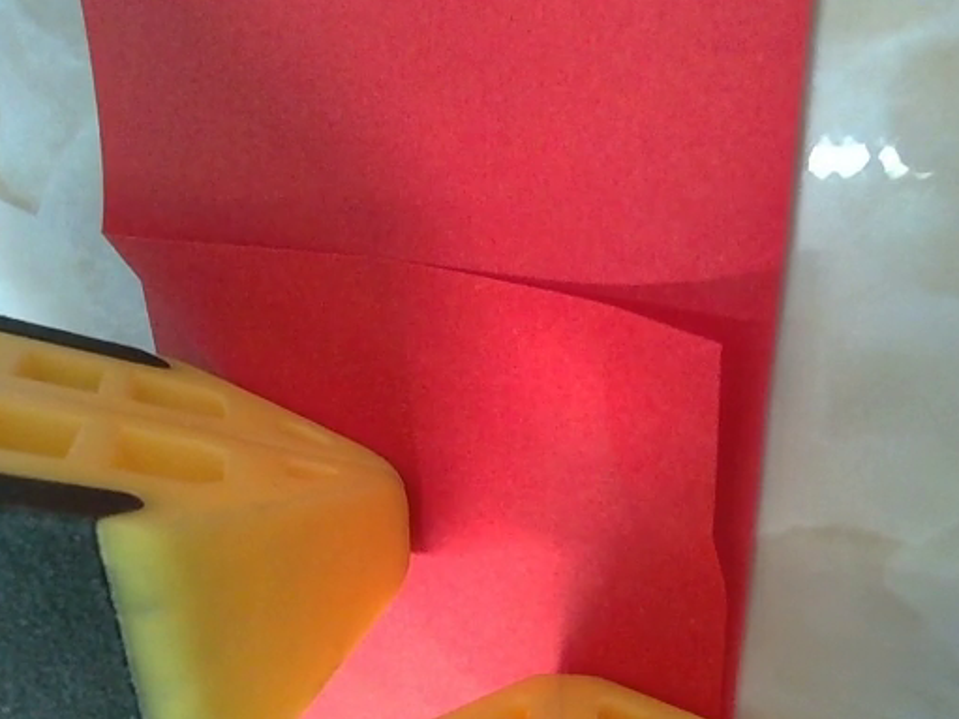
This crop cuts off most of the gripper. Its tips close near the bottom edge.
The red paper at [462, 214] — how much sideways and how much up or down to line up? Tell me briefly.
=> Roughly 11 millimeters to the left and 60 millimeters up.
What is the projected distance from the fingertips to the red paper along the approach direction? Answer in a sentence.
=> I'd say 9 millimeters.
